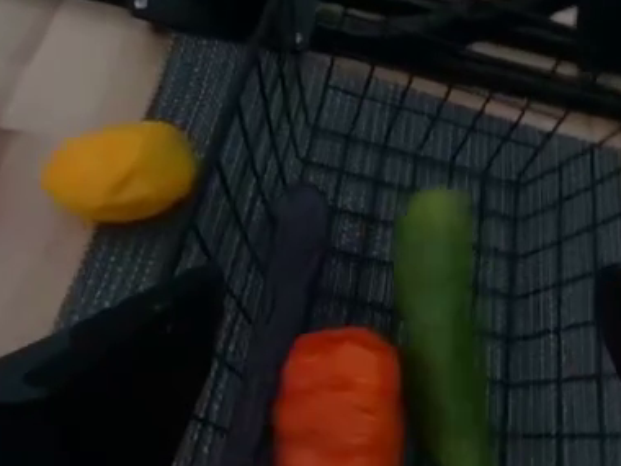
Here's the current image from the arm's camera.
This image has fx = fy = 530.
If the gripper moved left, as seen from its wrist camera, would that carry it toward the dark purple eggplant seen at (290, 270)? yes
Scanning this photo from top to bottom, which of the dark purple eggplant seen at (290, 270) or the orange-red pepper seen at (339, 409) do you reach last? the orange-red pepper
